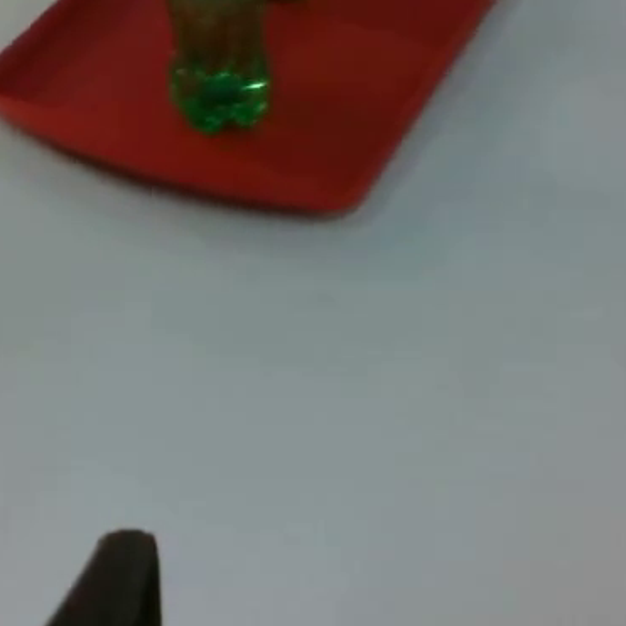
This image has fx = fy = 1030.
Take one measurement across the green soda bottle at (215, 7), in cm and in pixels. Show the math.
Physical span ≈ 5.1 cm
Endpoints: (168, 8), (263, 7)
Span in the image = √((263 - 168)² + (8 - 7)²) = 95 px
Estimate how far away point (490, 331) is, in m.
0.498
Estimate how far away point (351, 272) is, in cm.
53.0
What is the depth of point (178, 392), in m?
0.488
